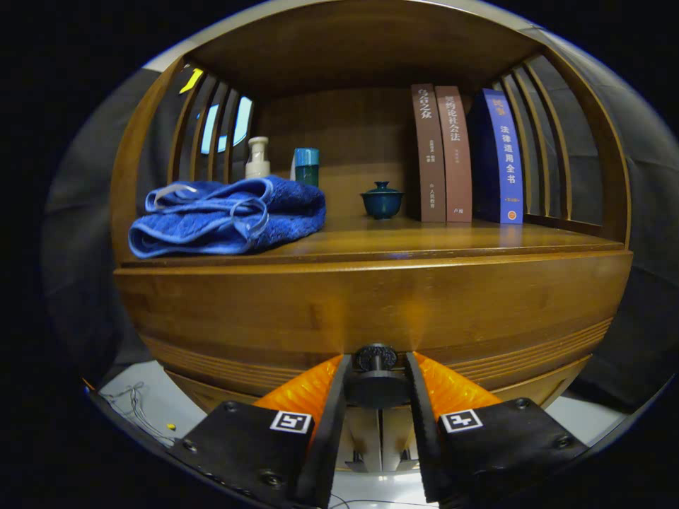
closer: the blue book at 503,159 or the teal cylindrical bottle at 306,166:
blue book
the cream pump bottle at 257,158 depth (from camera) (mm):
342
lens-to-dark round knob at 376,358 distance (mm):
112
